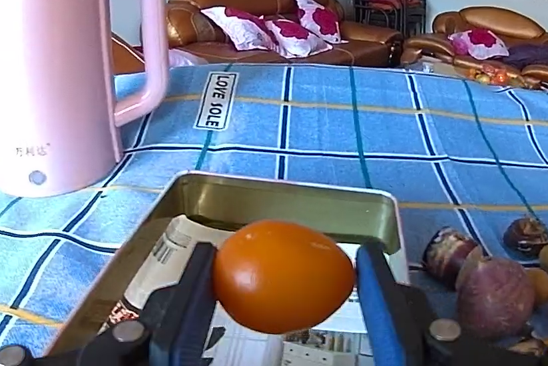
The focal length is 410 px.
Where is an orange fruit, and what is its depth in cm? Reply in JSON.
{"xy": [281, 276], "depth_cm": 10.1}
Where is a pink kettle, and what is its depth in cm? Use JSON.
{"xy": [52, 117], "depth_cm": 29.7}
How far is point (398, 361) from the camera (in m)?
0.073
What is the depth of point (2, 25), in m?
0.256
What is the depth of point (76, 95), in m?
0.309
